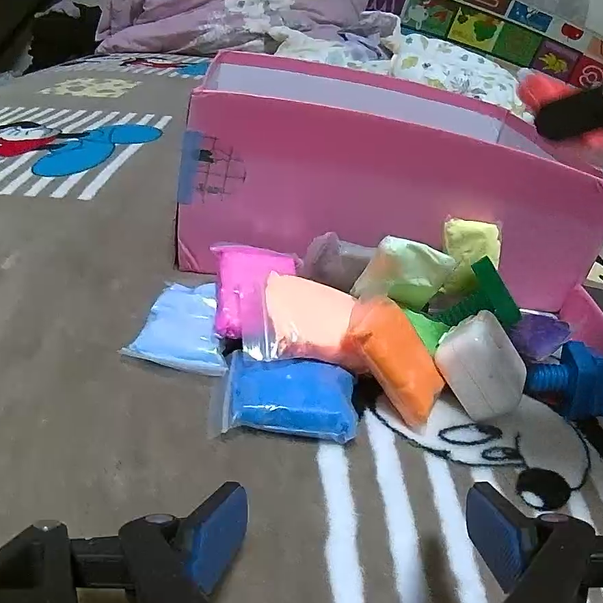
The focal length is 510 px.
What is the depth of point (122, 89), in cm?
63.2
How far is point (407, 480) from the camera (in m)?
0.209
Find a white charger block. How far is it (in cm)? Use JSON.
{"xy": [477, 359], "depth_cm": 23.4}
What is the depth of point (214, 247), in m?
0.249
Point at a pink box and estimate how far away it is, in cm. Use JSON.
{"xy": [295, 150], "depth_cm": 24.8}
